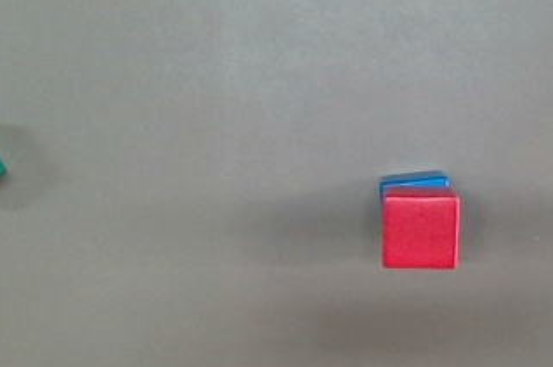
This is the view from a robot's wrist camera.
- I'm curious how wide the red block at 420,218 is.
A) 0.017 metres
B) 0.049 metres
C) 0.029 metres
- B) 0.049 metres
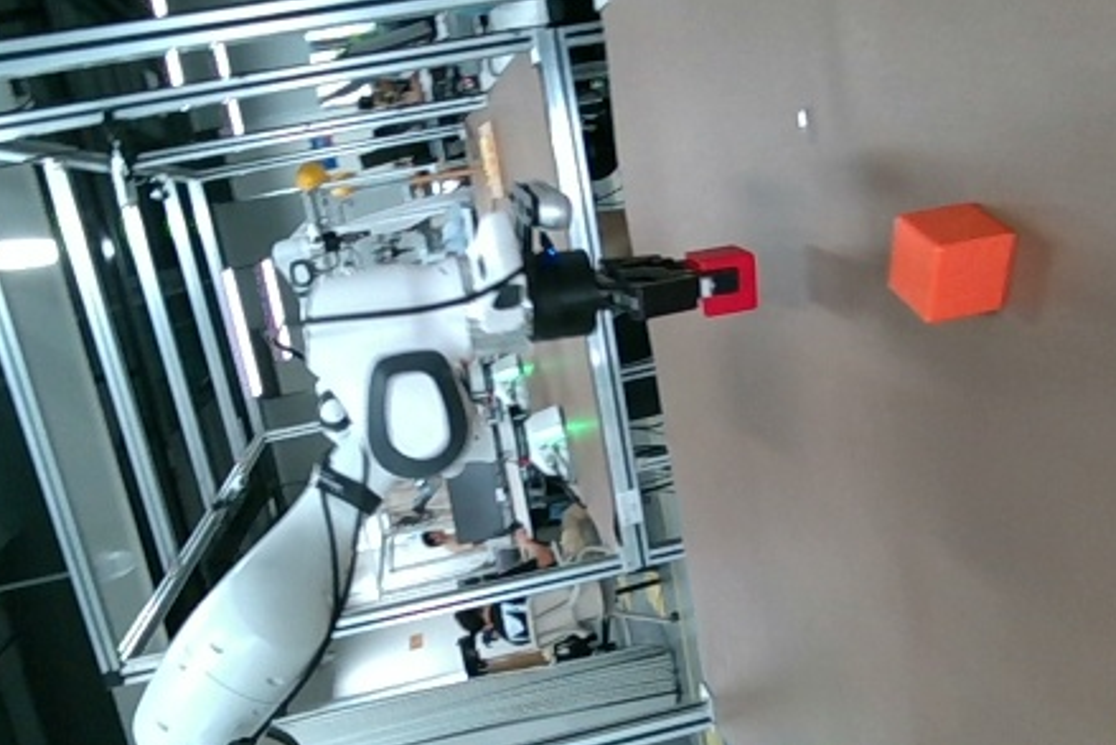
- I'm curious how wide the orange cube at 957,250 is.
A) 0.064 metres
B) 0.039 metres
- A) 0.064 metres
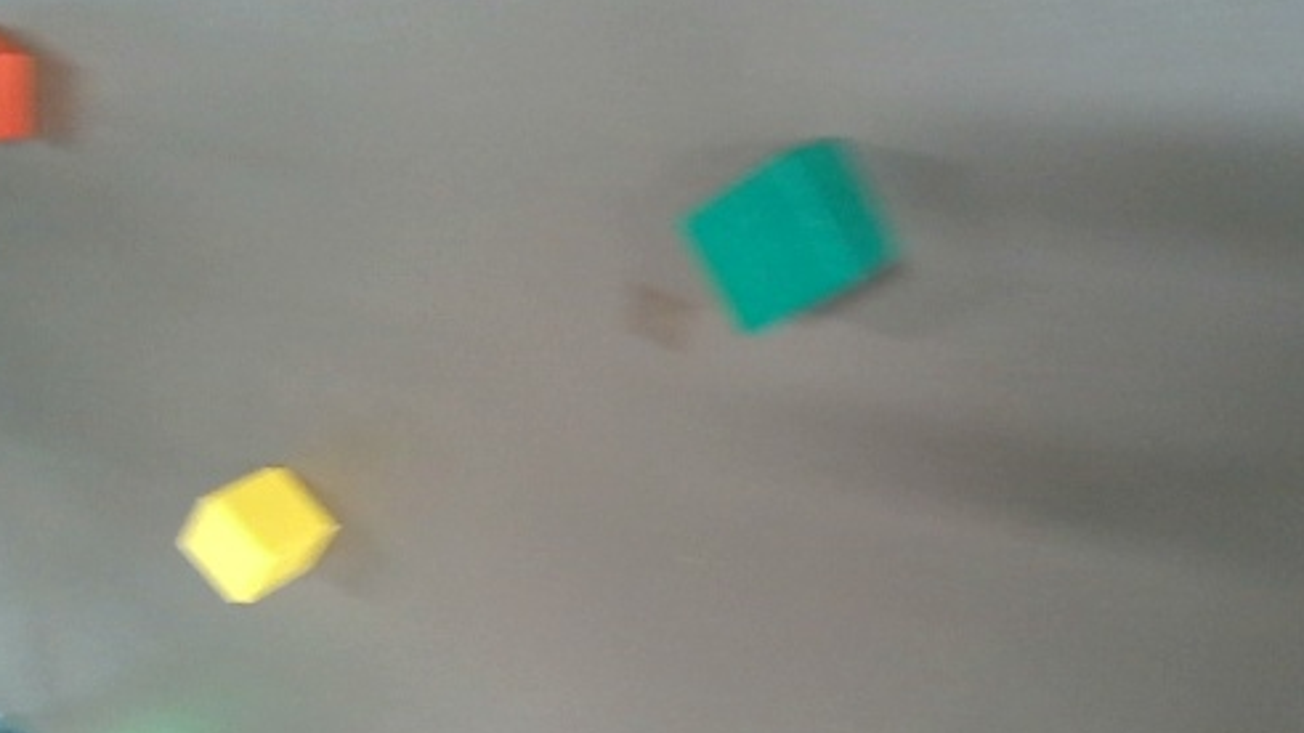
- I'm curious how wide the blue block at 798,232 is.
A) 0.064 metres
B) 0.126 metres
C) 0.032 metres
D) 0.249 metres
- A) 0.064 metres
